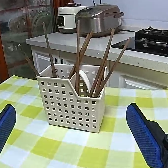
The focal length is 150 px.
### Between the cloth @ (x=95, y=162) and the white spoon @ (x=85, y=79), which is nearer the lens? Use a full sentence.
For the white spoon @ (x=85, y=79) versus the cloth @ (x=95, y=162), closer to the camera is the cloth.

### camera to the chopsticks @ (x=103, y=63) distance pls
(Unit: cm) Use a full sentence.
Along the camera's viewing axis, the chopsticks @ (x=103, y=63) is 35.8 cm out.

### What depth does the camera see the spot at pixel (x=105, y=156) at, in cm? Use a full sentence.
From where the picture was taken, the spot at pixel (x=105, y=156) is about 30.8 cm away.

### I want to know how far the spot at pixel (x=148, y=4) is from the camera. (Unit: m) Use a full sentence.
The z-distance from the camera to the spot at pixel (x=148, y=4) is 0.960 m.

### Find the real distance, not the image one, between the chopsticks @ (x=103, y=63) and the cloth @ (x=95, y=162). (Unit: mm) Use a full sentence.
The 3D distance between the chopsticks @ (x=103, y=63) and the cloth @ (x=95, y=162) comes to 225 mm.

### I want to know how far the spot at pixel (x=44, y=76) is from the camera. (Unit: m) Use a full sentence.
From the lens, the spot at pixel (x=44, y=76) is about 0.371 m away.

